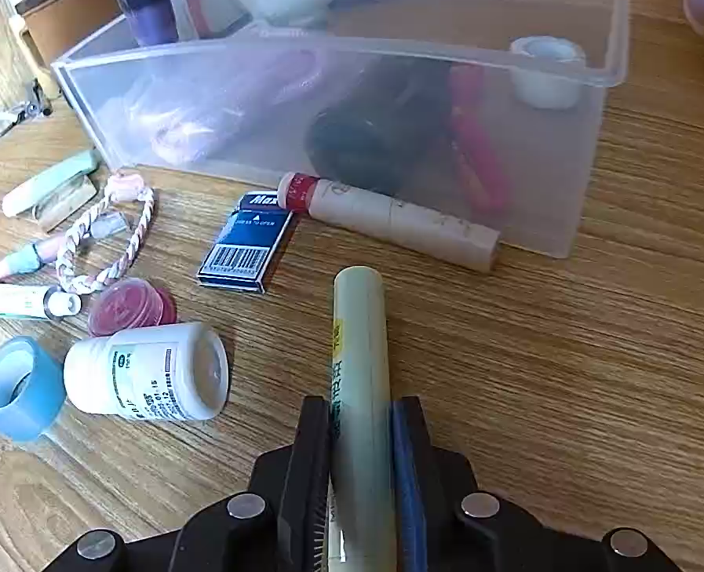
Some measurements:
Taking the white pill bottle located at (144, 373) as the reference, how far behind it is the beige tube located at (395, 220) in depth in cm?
3.8 cm.
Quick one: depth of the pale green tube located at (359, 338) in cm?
13.2 cm.
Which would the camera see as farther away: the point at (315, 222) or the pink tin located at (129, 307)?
The point at (315, 222).
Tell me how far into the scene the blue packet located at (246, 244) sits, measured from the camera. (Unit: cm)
18.1 cm.
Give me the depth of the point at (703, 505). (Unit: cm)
9.4 cm.
